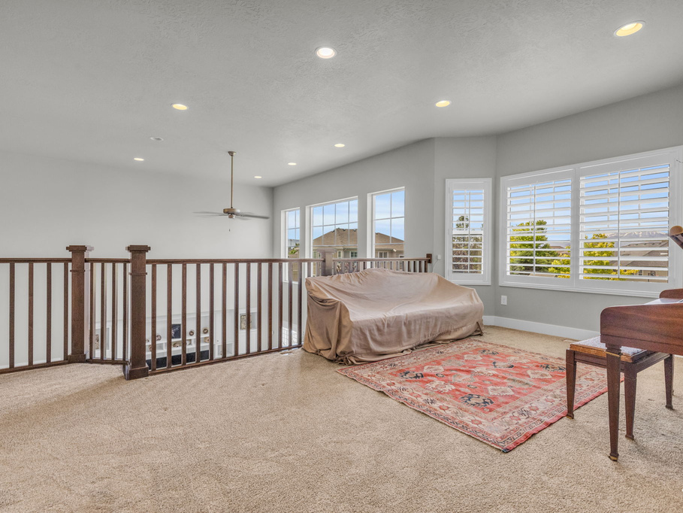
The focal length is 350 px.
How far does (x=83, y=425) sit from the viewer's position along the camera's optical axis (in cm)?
198

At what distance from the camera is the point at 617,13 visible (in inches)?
95.5

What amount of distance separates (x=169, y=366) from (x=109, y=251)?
444 centimetres

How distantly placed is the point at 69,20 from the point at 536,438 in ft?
13.0

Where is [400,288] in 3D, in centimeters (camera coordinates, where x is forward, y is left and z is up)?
(415, -68, -38)

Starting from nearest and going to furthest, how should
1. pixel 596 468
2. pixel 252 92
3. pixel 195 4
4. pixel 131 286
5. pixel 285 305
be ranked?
pixel 596 468
pixel 195 4
pixel 131 286
pixel 252 92
pixel 285 305

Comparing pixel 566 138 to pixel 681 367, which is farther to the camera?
pixel 566 138

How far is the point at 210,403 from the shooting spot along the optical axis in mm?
2311

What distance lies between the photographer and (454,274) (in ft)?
16.3

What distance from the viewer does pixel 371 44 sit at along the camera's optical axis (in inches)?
107

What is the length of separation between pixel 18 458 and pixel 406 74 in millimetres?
3731

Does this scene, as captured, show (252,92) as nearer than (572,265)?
Yes

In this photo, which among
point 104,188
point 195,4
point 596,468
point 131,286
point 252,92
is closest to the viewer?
point 596,468

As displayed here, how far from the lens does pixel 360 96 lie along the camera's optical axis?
12.0 feet

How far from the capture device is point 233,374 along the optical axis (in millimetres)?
2904

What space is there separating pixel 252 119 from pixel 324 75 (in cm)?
140

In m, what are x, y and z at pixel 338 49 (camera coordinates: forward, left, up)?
(2.79, 0.03, 1.65)

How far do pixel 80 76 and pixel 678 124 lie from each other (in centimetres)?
565

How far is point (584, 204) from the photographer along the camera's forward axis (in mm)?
4103

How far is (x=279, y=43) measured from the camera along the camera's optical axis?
8.86 ft

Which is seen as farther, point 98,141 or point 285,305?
point 285,305

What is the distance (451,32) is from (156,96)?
2885 mm

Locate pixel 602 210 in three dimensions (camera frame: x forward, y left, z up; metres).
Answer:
(3.98, -2.88, 0.51)
